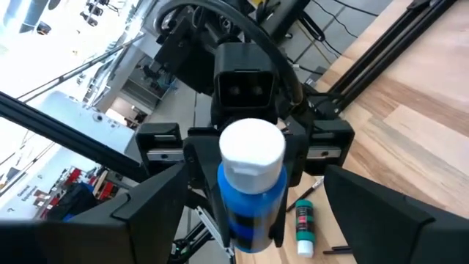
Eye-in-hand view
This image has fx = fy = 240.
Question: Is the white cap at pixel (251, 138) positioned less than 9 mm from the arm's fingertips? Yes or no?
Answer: no

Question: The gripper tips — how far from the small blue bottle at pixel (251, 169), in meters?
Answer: That's about 0.022 m.

